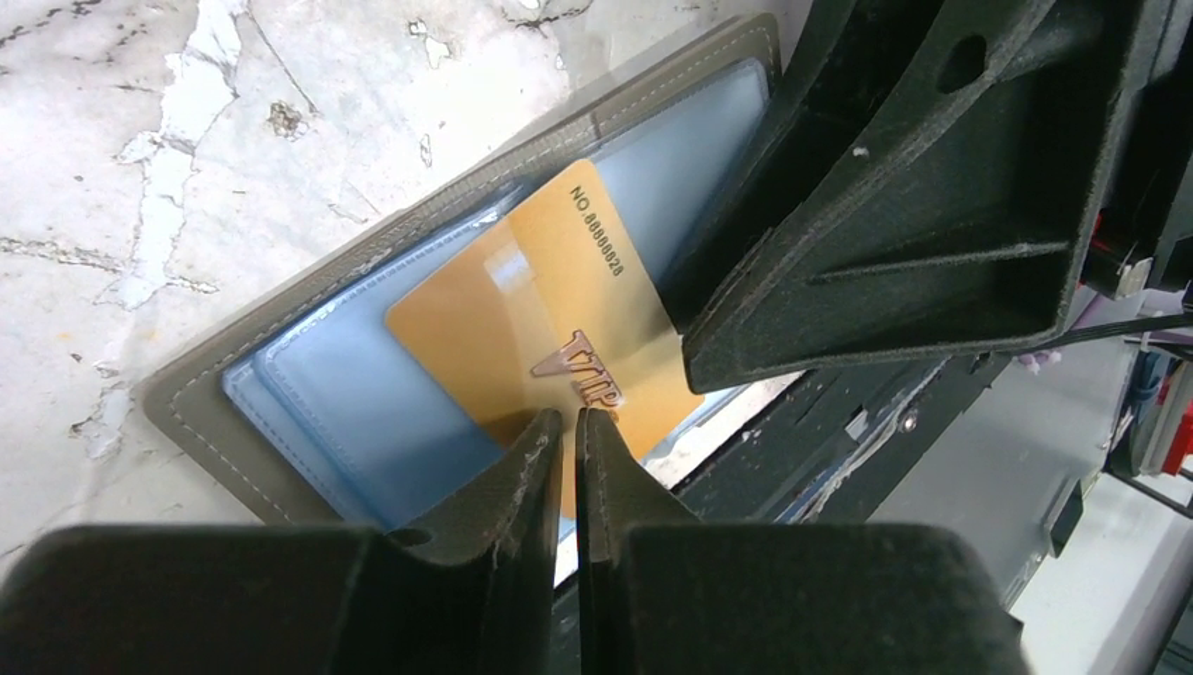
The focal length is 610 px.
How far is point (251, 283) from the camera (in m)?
0.107
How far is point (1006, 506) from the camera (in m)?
0.527
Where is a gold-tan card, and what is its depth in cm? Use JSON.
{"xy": [536, 329], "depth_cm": 13.9}
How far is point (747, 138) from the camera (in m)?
0.164
